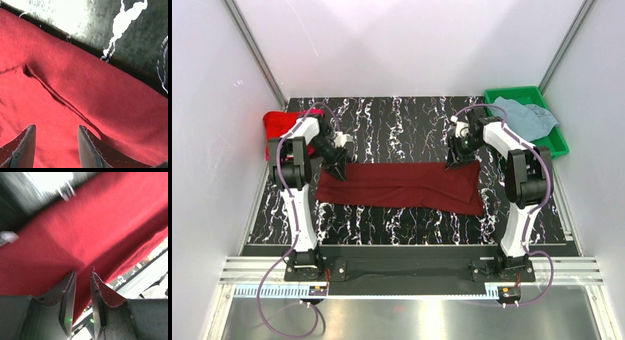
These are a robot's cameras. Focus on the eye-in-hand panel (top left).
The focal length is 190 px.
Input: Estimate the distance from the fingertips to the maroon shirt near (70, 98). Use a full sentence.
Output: The separation between the fingertips and the maroon shirt near (70, 98) measures 29mm.
